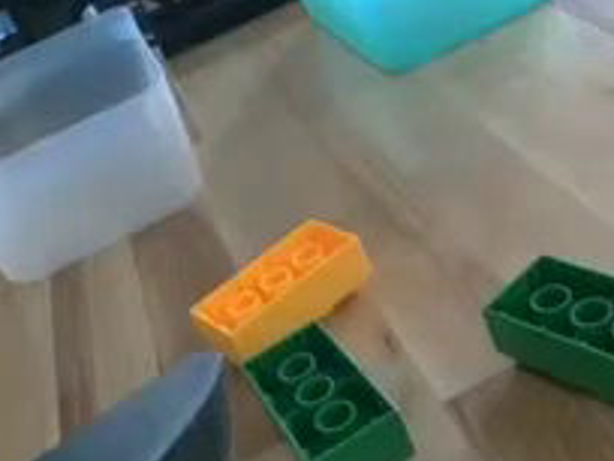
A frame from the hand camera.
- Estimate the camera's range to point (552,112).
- Roughly 0.447 meters.
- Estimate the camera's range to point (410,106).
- Roughly 0.508 meters.
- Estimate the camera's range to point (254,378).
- Roughly 0.330 meters.
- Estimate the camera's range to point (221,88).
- Roughly 0.633 meters.
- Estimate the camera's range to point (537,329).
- Roughly 0.297 meters.
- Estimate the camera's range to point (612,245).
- Roughly 0.351 meters.
